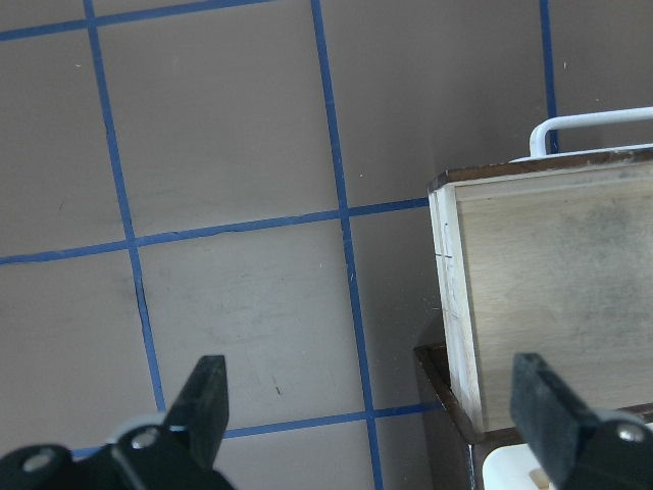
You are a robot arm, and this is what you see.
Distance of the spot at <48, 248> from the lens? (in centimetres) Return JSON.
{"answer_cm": 53}
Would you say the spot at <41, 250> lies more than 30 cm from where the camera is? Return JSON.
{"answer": true}
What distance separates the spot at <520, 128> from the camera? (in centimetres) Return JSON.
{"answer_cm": 52}
